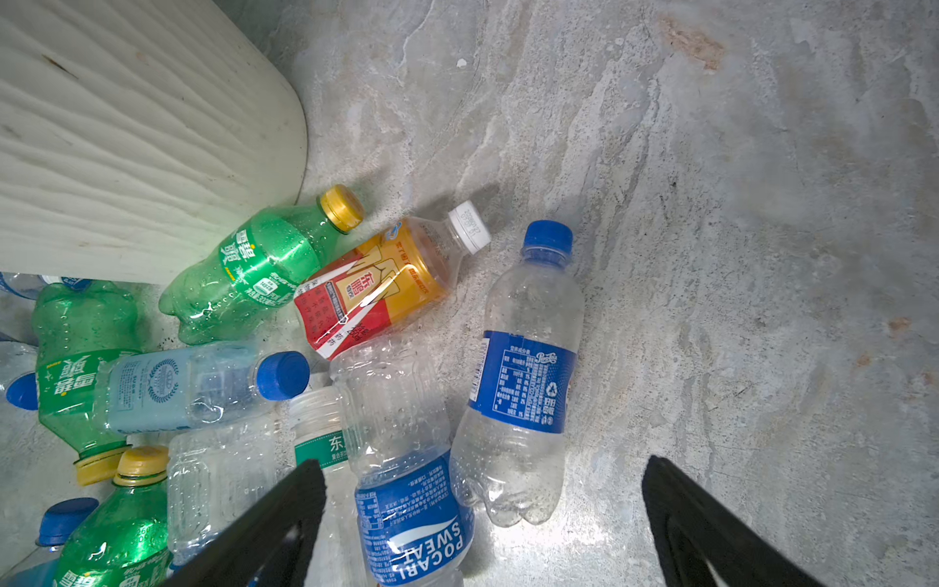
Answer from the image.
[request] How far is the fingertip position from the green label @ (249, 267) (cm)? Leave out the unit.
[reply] 21.5
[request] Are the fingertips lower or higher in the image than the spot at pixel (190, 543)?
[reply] higher
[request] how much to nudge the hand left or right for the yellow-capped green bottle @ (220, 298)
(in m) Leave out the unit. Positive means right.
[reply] -0.183
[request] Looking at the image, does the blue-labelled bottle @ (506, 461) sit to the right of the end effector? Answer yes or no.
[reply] yes
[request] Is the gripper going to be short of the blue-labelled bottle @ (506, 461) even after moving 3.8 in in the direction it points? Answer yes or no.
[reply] no
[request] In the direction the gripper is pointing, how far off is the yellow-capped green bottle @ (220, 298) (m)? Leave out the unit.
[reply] 0.147
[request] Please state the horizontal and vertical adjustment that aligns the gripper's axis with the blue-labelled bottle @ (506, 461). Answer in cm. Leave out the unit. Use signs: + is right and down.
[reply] [1.4, 5.8]
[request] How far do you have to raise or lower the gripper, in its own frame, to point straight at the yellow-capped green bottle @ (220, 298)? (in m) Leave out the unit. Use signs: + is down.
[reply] 0.024
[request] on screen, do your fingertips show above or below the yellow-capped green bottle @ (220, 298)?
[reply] below
